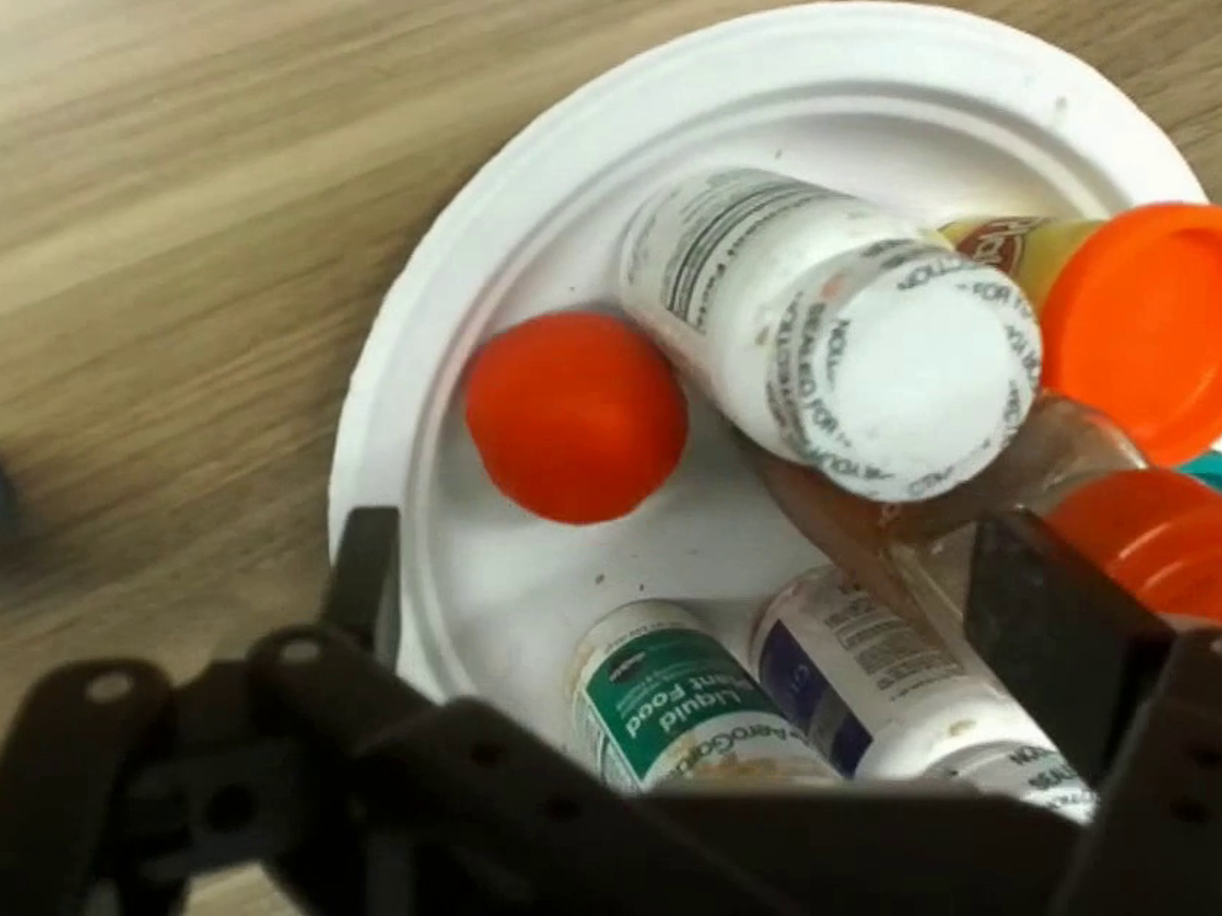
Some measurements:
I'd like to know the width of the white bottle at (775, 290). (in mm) ~43 millimetres.
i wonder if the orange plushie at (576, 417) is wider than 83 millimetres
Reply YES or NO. NO.
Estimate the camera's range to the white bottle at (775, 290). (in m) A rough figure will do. ~0.17 metres.
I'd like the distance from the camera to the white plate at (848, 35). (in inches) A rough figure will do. ~8 inches.
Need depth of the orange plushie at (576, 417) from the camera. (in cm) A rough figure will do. ~20 centimetres.
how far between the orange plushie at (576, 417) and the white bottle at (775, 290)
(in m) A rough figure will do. ~0.05 metres.
